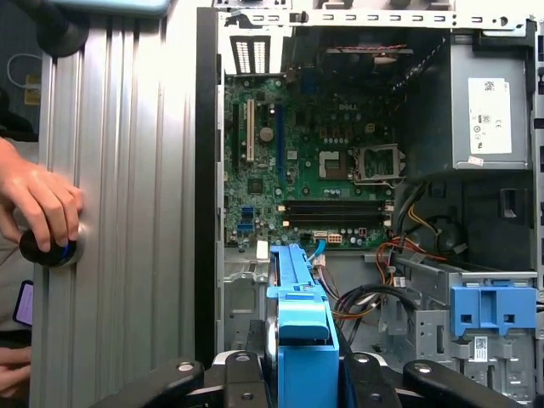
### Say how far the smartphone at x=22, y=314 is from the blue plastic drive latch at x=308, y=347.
about 28.4 inches

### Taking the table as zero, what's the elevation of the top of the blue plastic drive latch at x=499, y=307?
about 6.5 inches

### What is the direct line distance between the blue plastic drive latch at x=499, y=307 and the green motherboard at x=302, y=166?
about 11.2 inches

